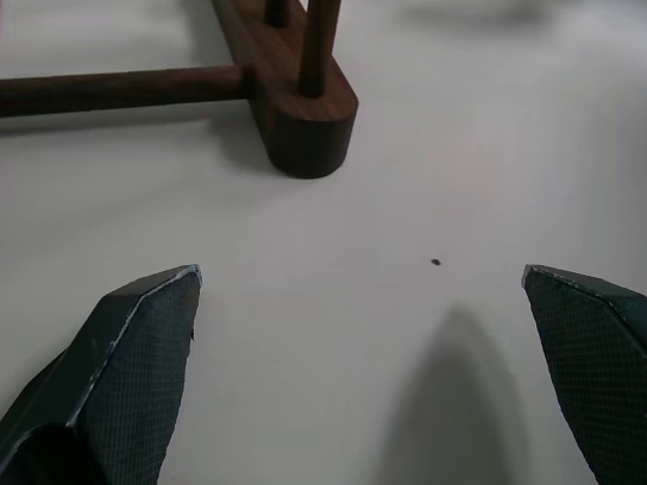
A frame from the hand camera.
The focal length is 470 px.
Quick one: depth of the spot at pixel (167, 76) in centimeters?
12.9 centimeters
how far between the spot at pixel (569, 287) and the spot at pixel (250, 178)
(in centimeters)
7.8 centimeters
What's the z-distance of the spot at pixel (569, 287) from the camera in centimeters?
8.3 centimeters
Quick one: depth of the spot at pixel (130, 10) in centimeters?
17.1 centimeters
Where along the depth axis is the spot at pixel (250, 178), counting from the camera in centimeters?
12.3 centimeters
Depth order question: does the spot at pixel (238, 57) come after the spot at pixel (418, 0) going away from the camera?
No
